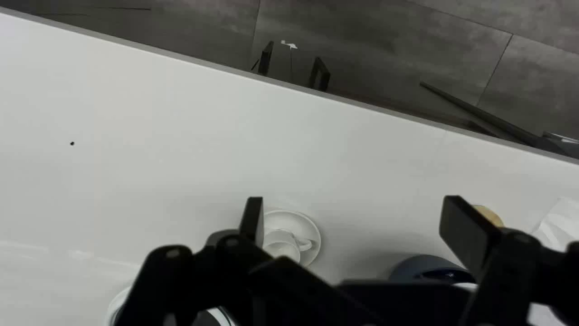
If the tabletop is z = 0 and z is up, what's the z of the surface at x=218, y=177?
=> about 0.0 cm
